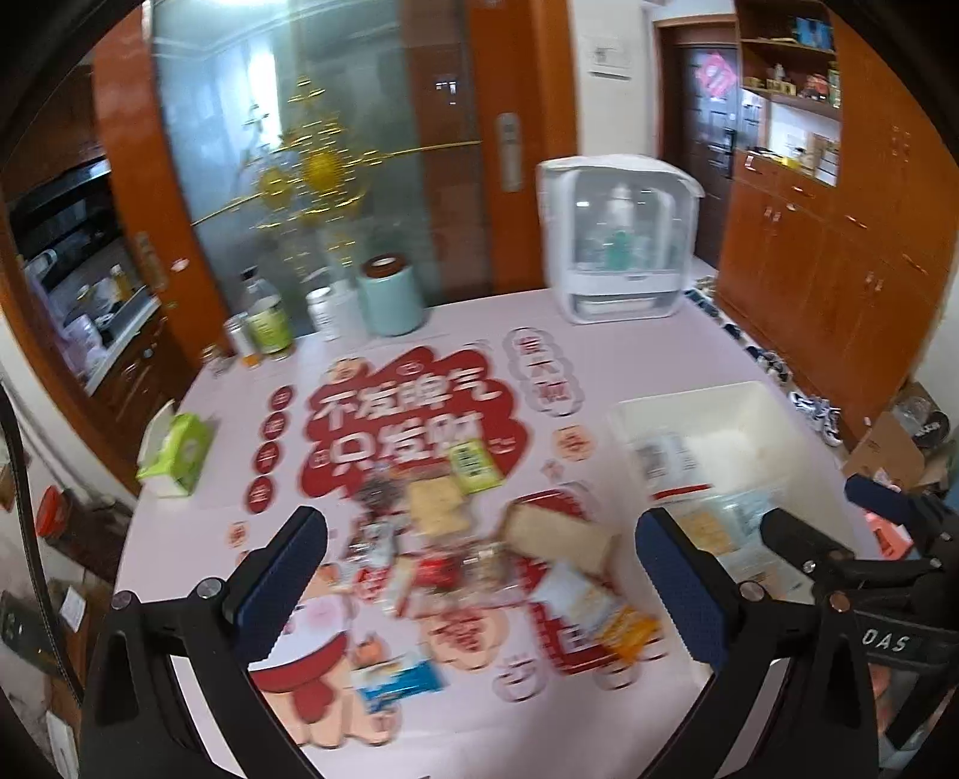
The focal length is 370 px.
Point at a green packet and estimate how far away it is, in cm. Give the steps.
Location: (474, 469)
Opposite edges: (454, 477), (490, 456)
Apparent size = √((490 − 454)² + (477 − 456)²) = 42 px
Real size ≈ 4.9 cm
Depth = focal length × real size / apparent size = 370 × 4.9 / 42 = 43.2 cm
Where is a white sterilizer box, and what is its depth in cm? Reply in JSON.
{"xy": [617, 217], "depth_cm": 53.0}
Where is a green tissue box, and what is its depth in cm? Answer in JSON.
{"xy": [174, 447], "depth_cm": 42.9}
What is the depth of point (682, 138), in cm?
212.7
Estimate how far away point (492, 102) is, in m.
0.492
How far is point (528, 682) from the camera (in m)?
0.267
